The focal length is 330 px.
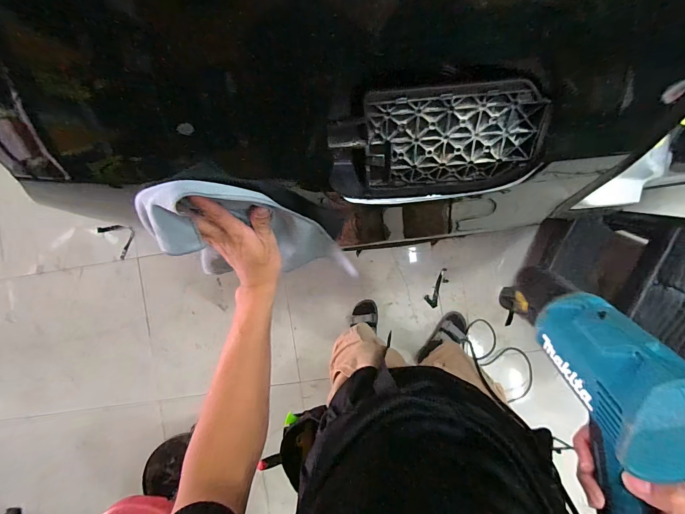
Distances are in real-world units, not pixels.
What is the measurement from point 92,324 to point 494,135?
1783 millimetres

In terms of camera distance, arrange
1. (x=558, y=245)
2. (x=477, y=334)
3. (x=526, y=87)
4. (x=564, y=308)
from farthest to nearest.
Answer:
(x=477, y=334) → (x=558, y=245) → (x=564, y=308) → (x=526, y=87)

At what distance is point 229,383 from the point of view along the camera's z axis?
0.368 meters

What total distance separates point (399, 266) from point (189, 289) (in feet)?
2.919

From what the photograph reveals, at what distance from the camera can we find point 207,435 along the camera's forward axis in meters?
0.347

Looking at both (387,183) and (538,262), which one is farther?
(538,262)

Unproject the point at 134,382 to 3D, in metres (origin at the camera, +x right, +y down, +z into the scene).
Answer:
(-0.891, 0.537, 1.432)

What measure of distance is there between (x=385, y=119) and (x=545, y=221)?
1080 mm

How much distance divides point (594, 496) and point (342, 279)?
1.063m

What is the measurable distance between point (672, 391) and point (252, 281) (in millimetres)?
366

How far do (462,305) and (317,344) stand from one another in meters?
0.596

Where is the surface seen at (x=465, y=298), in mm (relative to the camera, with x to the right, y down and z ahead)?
(484, 164, 1312)

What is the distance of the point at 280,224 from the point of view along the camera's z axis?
0.389m

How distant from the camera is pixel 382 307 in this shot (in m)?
1.319

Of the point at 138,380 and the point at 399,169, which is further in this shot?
the point at 138,380

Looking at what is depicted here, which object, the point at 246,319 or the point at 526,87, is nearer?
the point at 526,87

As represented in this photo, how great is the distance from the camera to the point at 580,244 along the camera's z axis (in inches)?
43.37

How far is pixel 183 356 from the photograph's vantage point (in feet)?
4.624

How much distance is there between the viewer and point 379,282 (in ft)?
4.326

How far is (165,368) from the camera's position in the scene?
1.389 m

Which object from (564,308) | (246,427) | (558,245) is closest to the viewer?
(564,308)

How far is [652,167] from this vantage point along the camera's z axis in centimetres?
62.3

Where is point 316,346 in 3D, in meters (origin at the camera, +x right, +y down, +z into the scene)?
(-0.106, 0.363, 1.356)
